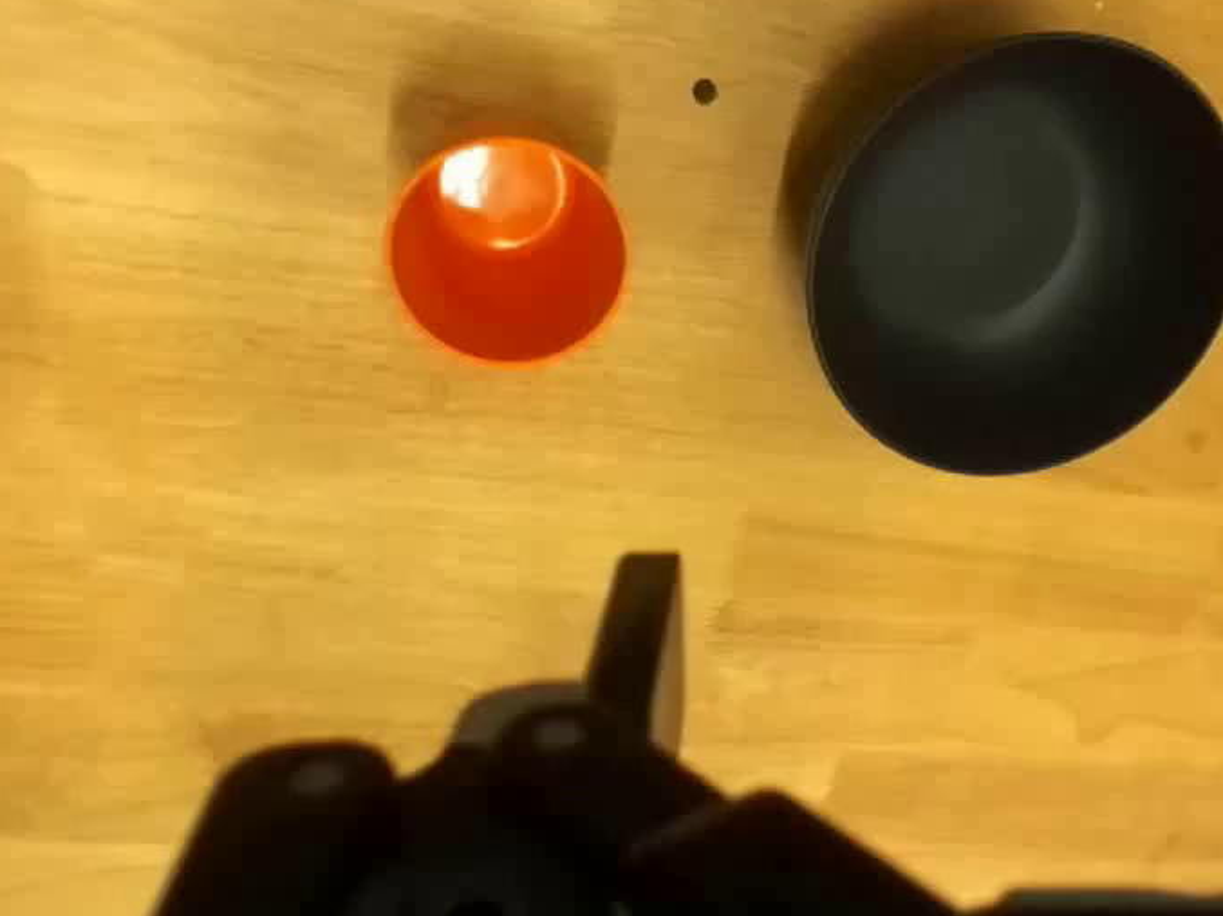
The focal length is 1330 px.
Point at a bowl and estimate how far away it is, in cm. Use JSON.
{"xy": [1028, 253], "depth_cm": 55.9}
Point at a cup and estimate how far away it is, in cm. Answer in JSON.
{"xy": [506, 248], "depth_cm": 50.5}
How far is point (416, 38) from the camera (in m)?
0.468
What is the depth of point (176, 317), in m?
0.493
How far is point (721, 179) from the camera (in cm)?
51.6
